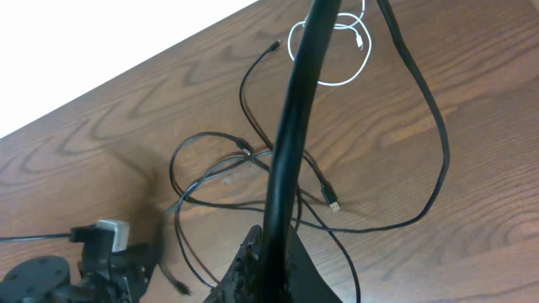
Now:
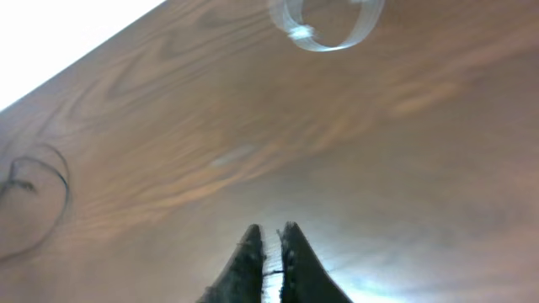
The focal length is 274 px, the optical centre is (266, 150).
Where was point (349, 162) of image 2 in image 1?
[348, 183]
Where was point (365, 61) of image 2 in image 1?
[363, 95]
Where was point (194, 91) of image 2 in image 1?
[209, 115]
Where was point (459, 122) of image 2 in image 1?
[444, 150]
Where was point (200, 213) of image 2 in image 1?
[208, 227]
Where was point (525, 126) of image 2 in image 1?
[500, 155]
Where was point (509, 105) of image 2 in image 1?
[486, 137]
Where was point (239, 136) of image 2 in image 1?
[249, 157]
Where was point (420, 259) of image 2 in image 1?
[413, 274]
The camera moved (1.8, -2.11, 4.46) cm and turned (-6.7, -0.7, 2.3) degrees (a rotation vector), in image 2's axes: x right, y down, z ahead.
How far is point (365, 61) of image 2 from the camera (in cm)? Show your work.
Match in image 1: (363, 95)
Lens distortion: small
Corrected for the turn = (363, 95) rotated by (6.7, 0.7, -2.3) degrees = (367, 56)
Shift in y = 56 − 61 = -5 px, too small to triangulate
Estimated depth ≈ 38.5 cm
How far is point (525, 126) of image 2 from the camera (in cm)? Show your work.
Match in image 1: (500, 155)
Lens distortion: small
Corrected for the turn = (500, 155) rotated by (6.7, 0.7, -2.3) degrees = (507, 113)
Shift in x = 507 − 525 = -18 px
Pixels from centre = 507 − 266 = 241 px
Depth = (focal length × move right − pixels from centre × move ahead) ÷ shift = (274 × 1.8 − 241 × 4.46) ÷ (-18) = (493.2 − 1074.86) ÷ (-18) = -581.66 ÷ (-18) = 32.3 cm
